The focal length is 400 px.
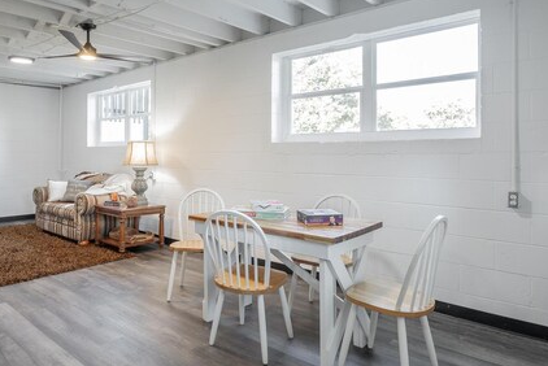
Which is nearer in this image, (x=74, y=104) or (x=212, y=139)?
(x=212, y=139)

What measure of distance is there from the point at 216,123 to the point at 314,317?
240 centimetres

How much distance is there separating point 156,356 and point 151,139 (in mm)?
3404

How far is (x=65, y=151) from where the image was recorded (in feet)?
22.1

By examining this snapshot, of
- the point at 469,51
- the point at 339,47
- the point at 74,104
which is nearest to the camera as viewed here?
the point at 469,51

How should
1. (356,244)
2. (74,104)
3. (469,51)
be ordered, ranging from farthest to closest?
(74,104), (469,51), (356,244)

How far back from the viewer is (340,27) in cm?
357

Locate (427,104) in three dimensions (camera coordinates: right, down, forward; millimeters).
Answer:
(1179, -621, 3280)

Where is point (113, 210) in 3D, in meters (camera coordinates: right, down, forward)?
(-1.89, 0.33, 4.47)

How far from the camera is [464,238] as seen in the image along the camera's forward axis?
3.07m

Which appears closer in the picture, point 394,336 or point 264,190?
point 394,336

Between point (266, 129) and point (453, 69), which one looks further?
point (266, 129)

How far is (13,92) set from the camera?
6.15m

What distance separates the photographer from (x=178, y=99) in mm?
4811

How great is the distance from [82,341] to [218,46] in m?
3.27

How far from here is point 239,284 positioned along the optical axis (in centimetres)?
230

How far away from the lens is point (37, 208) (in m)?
5.43

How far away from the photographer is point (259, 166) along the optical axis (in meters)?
4.11

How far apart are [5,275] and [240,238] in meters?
2.43

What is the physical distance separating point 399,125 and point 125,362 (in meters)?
2.67

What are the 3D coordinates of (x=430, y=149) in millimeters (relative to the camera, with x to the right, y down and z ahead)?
(1144, -254, 3149)

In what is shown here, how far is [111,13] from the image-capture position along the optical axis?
11.1 feet

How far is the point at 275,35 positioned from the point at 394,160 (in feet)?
5.55
